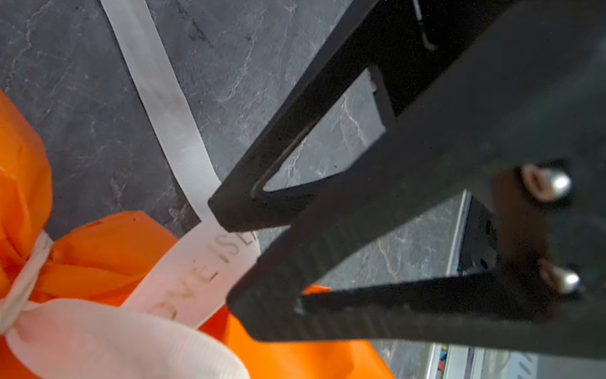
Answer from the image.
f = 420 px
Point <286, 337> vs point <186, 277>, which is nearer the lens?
point <286, 337>
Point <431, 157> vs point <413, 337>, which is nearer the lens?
point <431, 157>
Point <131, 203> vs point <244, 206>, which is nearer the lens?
point <244, 206>
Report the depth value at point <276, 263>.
3.4 inches
